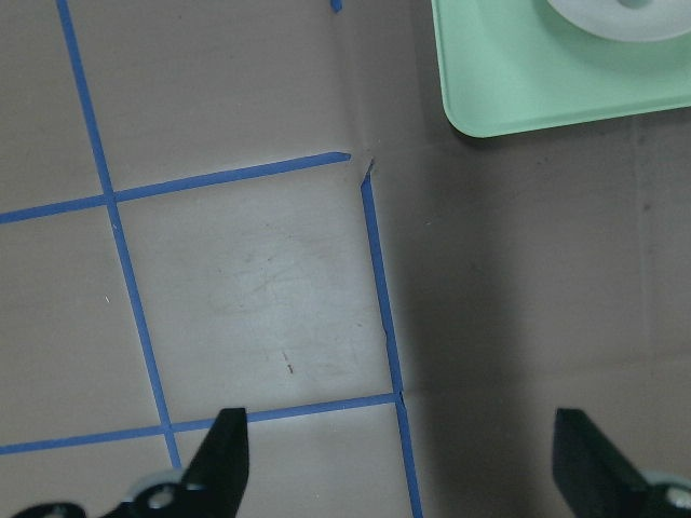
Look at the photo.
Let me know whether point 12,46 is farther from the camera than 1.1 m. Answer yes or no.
no
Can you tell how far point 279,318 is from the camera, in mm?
That's 488 mm.
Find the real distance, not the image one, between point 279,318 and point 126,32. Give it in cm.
29.6 cm
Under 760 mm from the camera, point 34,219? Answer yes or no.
yes
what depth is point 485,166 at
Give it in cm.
Close to 45.4 cm.
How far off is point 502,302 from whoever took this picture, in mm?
It's 474 mm away.
